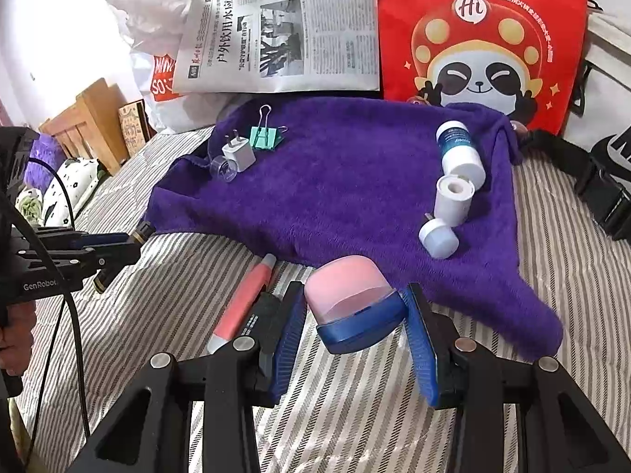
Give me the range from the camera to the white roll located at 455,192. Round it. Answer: It's 21 centimeters away.
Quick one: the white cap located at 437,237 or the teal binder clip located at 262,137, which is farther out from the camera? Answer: The teal binder clip, it's more distant.
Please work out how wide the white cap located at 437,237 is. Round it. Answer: It's about 3 centimeters across.
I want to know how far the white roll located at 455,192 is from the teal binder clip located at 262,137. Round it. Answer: About 23 centimeters.
